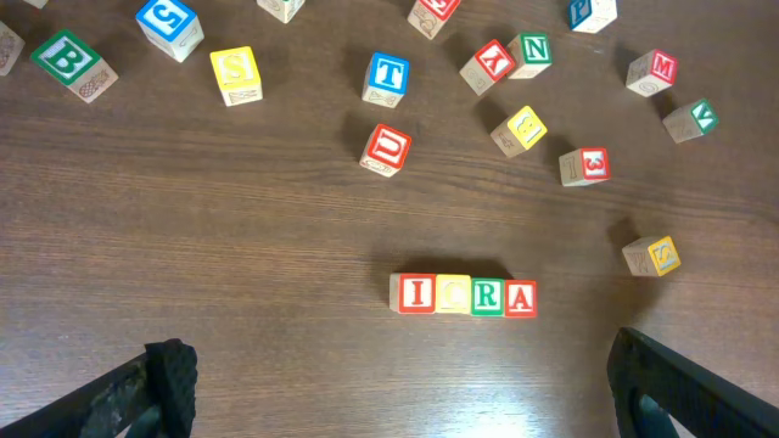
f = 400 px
From the tips of the fingers, how far forward along the approach axis is the block at (66, 56) (centimetres)? Leave out the unit. Answer: 21.6
How far from the tips of my gripper is the cube at (234, 62) (centimetres)? Leave out the unit. Answer: 27.4
Looking at the image, does the block at (66, 56) sit to the right of the end effector? (Y/N) Answer: N
How big a vertical shift, in the gripper frame, aims the gripper at the block at (66, 56) (centimetres)? Answer: up: 5.5
